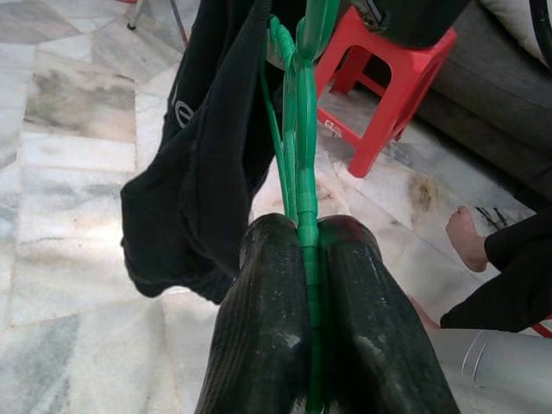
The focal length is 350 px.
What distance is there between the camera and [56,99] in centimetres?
103.0

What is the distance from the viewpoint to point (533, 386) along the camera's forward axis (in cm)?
28.7

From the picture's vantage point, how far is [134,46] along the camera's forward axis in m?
1.237

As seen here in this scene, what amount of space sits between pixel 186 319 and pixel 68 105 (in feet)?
2.429

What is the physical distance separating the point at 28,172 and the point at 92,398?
1.922 ft

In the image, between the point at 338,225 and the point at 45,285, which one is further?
the point at 45,285

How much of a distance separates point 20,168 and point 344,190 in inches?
37.04

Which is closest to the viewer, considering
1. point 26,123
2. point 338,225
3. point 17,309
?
point 338,225

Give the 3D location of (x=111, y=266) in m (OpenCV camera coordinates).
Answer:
(-0.405, 0.138, 0.822)

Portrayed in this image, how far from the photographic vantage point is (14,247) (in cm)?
78.9

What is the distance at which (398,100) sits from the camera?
997 mm

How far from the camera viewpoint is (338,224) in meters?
0.082

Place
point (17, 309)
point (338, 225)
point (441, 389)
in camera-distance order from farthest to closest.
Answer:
point (17, 309) → point (338, 225) → point (441, 389)

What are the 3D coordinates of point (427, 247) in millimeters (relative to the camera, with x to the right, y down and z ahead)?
(481, 132, 1144)

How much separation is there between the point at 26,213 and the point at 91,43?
0.689 meters

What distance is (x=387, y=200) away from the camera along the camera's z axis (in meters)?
1.212

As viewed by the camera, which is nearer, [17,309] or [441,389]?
[441,389]

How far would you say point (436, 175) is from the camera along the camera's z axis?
1.354 m

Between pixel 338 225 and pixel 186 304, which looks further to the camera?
pixel 186 304

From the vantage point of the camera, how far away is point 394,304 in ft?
0.201

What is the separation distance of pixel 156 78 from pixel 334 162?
679 mm

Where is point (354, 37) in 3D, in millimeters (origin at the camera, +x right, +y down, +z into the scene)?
(209, -493, 996)

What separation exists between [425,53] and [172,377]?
1.012 meters
